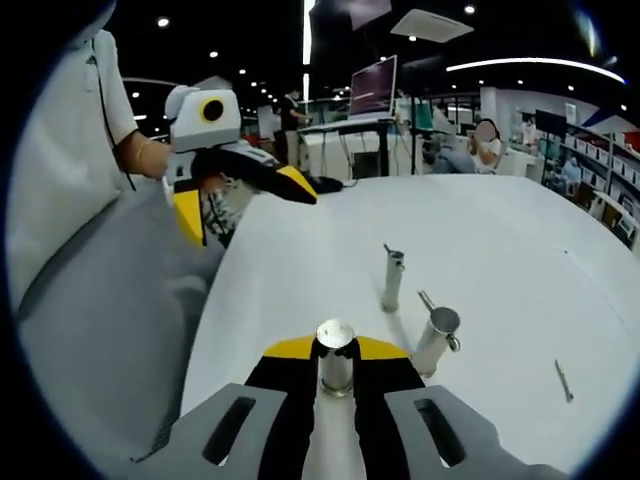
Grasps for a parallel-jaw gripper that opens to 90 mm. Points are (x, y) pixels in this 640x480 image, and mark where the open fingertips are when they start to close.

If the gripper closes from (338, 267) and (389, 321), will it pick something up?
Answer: No

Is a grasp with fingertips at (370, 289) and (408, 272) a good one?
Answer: Yes

